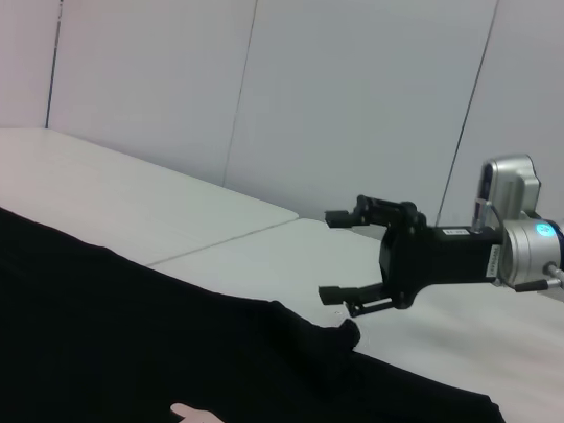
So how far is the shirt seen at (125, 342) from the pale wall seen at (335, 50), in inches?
23.0 in
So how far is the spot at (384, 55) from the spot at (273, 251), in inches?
13.2 in
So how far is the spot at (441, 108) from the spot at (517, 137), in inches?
4.3 in
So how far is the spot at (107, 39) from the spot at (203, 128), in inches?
9.0 in
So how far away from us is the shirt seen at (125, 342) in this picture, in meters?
0.500 m
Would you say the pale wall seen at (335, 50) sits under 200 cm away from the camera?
yes
